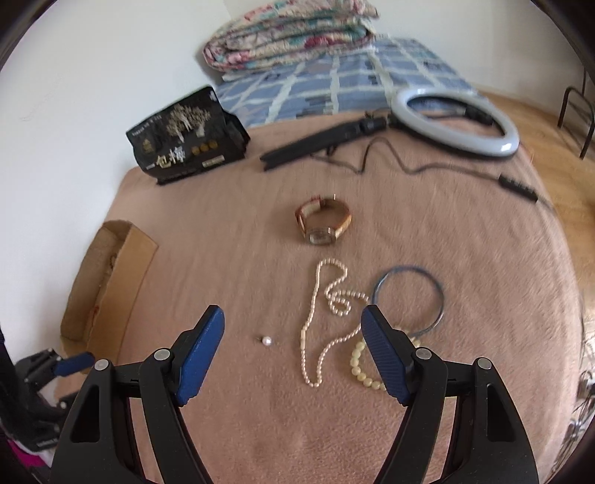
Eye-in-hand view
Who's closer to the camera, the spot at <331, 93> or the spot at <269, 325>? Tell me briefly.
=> The spot at <269, 325>.
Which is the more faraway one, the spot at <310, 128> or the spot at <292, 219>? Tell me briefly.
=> Farther: the spot at <310, 128>
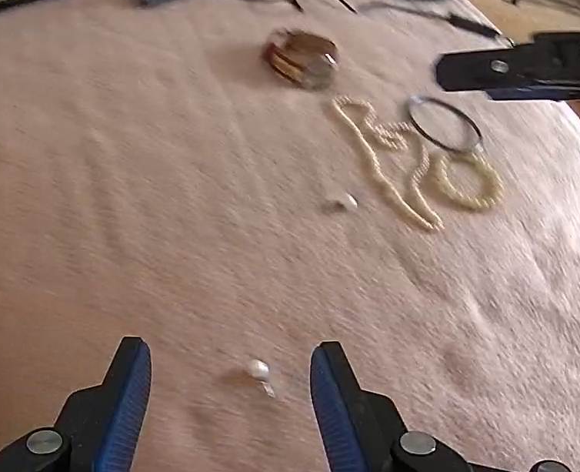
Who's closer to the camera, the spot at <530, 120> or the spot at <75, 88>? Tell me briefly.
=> The spot at <75, 88>.
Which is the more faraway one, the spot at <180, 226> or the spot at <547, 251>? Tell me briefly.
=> Farther: the spot at <547, 251>
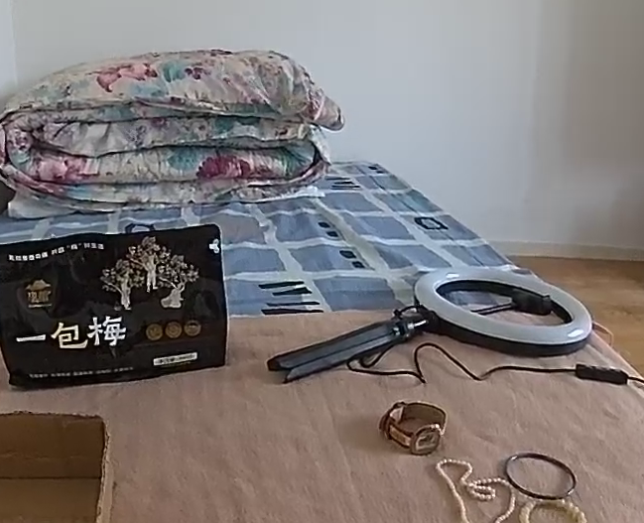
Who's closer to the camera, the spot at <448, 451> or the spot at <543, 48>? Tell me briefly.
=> The spot at <448, 451>.
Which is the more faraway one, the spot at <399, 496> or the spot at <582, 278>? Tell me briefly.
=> Farther: the spot at <582, 278>
